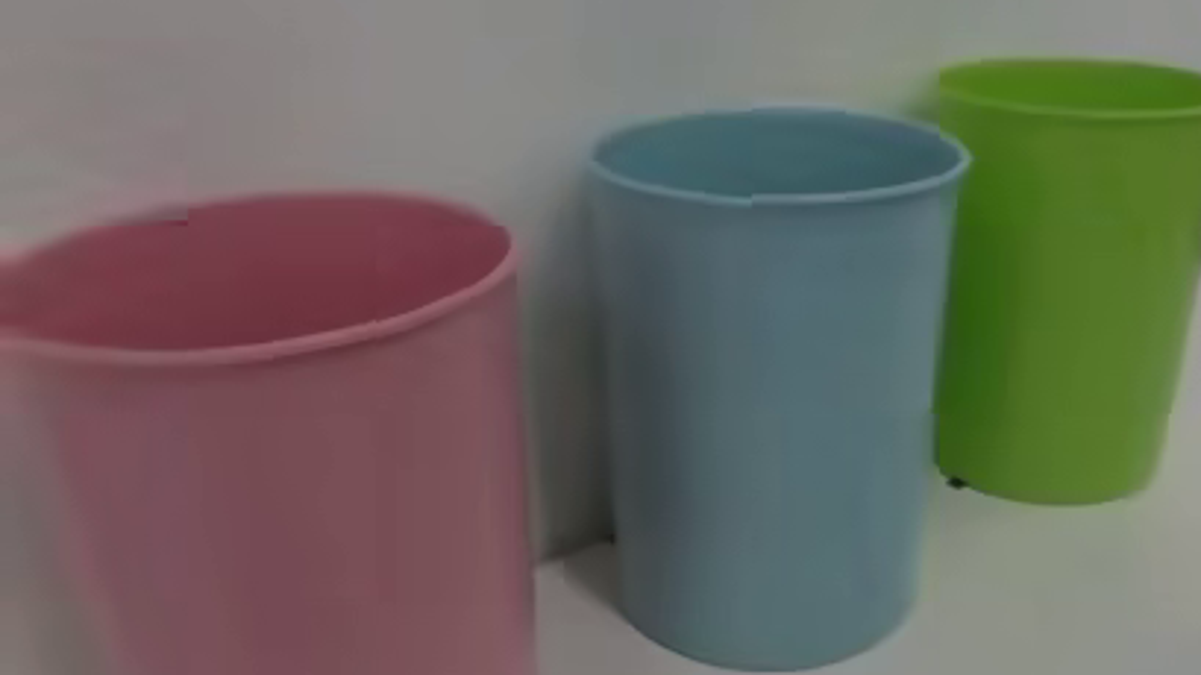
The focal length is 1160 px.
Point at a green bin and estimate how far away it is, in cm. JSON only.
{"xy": [1076, 268], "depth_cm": 60.2}
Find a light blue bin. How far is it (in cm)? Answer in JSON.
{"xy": [770, 377], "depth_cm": 46.5}
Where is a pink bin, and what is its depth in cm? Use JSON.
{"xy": [277, 559], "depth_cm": 33.8}
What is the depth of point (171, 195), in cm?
43.7
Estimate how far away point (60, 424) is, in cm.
32.1
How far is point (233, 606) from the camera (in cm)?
34.3
